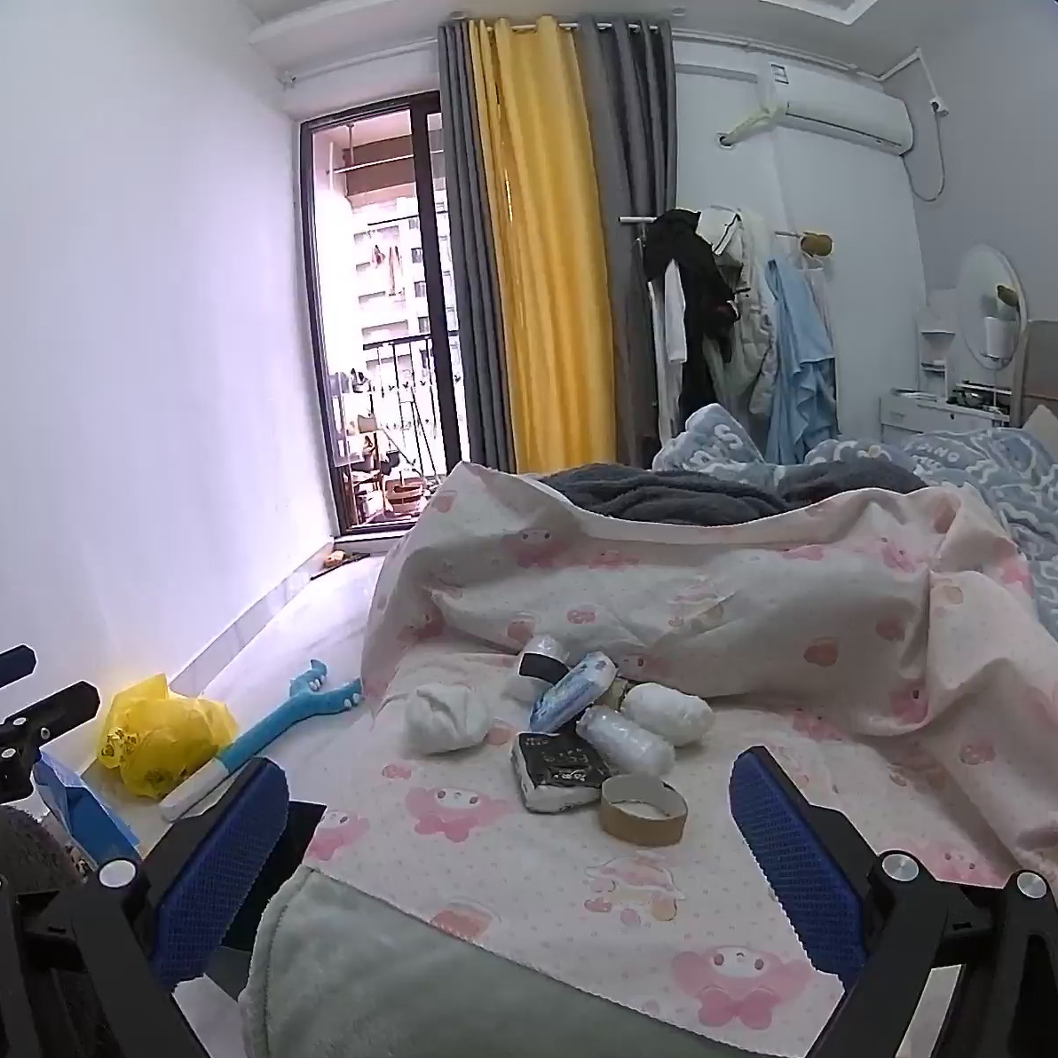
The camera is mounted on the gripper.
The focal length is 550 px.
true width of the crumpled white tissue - 6.5 centimeters
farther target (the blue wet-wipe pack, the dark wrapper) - the blue wet-wipe pack
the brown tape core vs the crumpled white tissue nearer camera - the brown tape core
